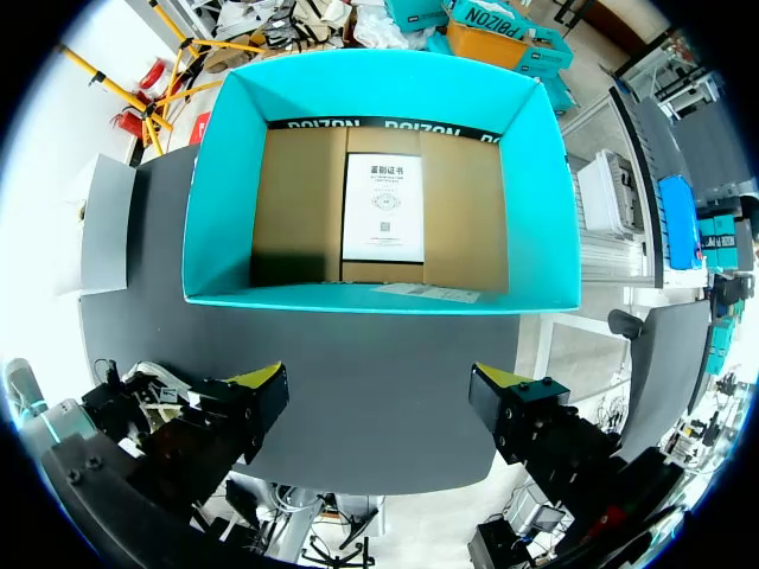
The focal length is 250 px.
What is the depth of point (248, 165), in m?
0.30
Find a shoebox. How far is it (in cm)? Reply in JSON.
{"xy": [225, 202], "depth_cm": 25.6}
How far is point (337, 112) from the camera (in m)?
0.30
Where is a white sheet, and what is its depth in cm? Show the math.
Location: (383, 208)
Endpoints: (344, 206), (422, 209)
Size in pixels = √((422 − 344)² + (209 − 206)²) = 78 px
Real size ≈ 11.2 cm
Depth = focal length × real size / size in pixels = 250 × 11.2 / 78 = 35.9 cm
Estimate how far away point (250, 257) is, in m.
0.34
